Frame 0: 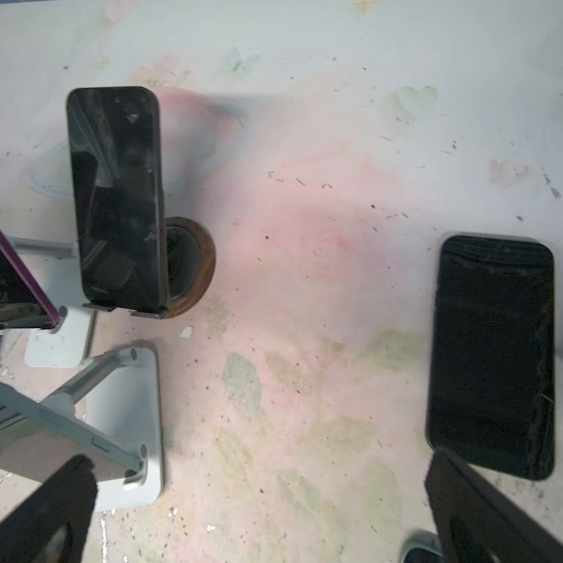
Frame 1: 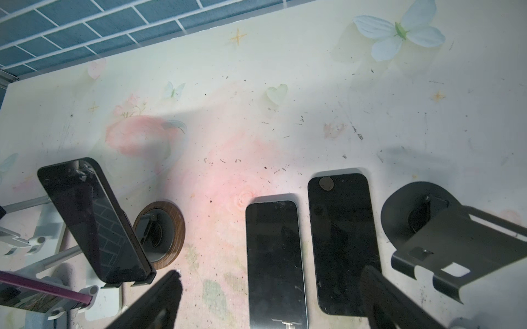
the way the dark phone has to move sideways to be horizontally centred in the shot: right.
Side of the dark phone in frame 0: right.
